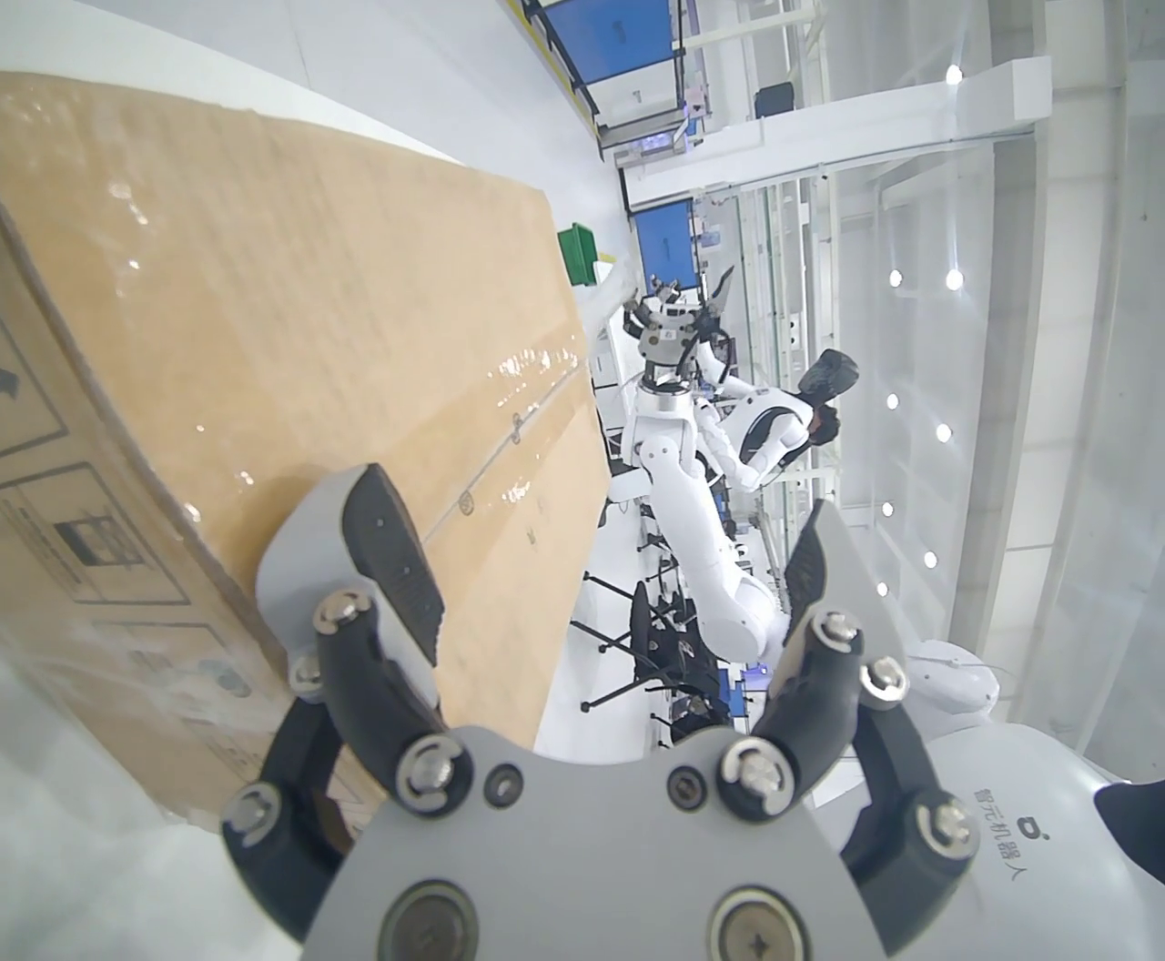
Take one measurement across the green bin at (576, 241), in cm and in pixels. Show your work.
Real size ≈ 24.6 cm
Edges: (573, 225), (586, 285)
Apparent size = √((586 − 573)² + (285 − 225)²) = 61 px
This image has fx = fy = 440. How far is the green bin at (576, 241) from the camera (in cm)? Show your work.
Distance = focal length × real size ÷ apparent size = 440 × 24.6 ÷ 61 = 177.4 cm
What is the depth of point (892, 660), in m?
0.080
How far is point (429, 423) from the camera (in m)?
0.148
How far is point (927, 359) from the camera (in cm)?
498.6
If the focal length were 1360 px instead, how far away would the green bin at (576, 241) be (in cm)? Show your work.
Distance = focal length × real size ÷ apparent size = 1360 × 24.6 ÷ 61 = 548.5 cm
